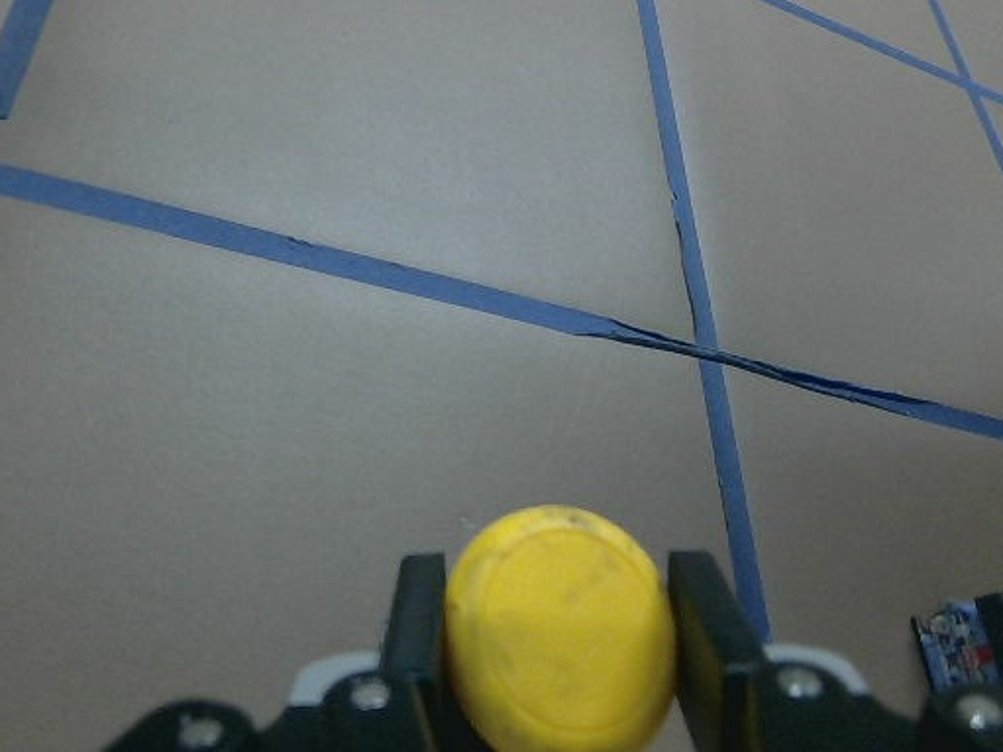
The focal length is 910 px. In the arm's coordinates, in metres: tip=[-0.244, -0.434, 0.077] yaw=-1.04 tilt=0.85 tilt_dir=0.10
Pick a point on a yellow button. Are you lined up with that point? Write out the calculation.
Yellow button: pixel (560, 627)
Spot straight below the gripper: (554, 609)
Gap right in the image ≈ -0.011 m
Gap up in the image ≈ -0.010 m
Image right, in the arm's axes = (cos(yaw), sin(yaw)) = (cos(-1.04), sin(-1.04)) = (0.506, -0.862)
Image up, in the arm's axes = (-sin(yaw), cos(yaw)) = (0.862, 0.506)
Move = gap right · image right + gap up · image up = -0.011 · (0.506, -0.862) + (-0.010) · (0.862, 0.506) = (-0.014, 0.004) m
Target = tip + move = (-0.244, -0.434) + (-0.014, 0.004) = (-0.258, -0.430) m
Length of the move = √((-0.014)² + 0.004²) = 0.015 m
Lined up (within 0.02 m)? 0.015 < 0.02, so yes
